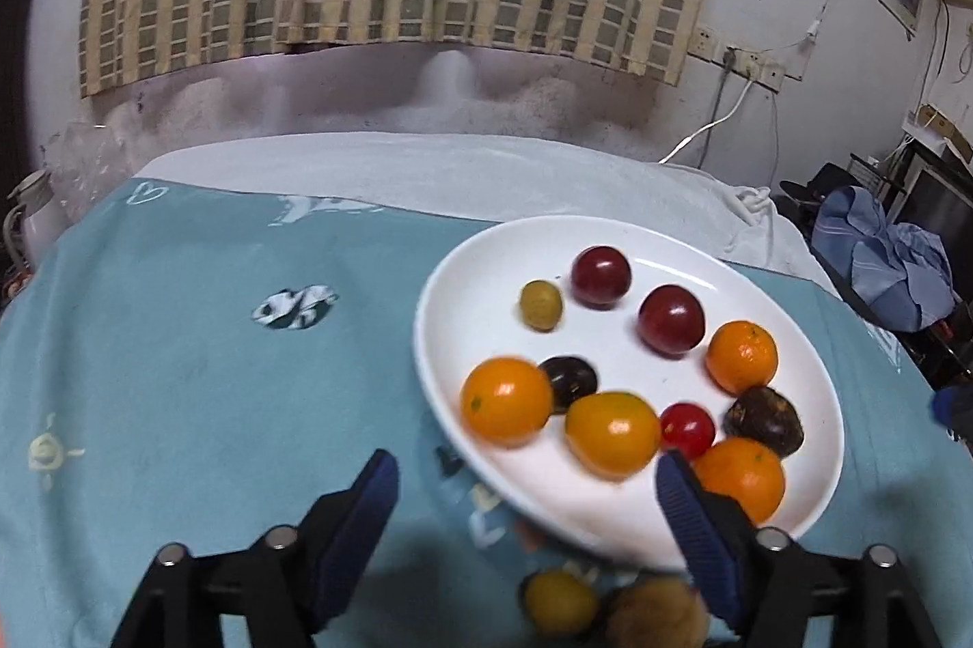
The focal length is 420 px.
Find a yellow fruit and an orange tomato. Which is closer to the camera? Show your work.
Yellow fruit: at (561, 604), depth ≈ 12.6 cm
Orange tomato: at (508, 392), depth ≈ 16.4 cm
Depths: 12.6 < 16.4
Closer to the camera: yellow fruit
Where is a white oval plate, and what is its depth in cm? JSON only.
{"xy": [466, 315], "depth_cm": 22.9}
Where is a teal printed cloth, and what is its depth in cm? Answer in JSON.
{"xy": [201, 364], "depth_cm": 18.0}
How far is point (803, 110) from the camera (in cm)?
90.6
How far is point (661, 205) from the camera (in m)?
0.429
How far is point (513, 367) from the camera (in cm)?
16.9
